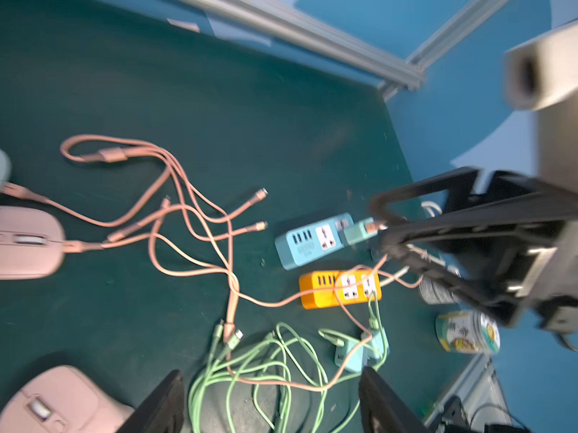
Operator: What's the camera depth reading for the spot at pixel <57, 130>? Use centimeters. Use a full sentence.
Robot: The distance between the lens and the spot at pixel <57, 130> is 24.7 cm.
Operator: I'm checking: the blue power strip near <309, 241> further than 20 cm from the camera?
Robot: yes
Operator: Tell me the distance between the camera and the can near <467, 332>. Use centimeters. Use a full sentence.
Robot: Seen from the camera, the can near <467, 332> lies at a depth of 50.2 cm.
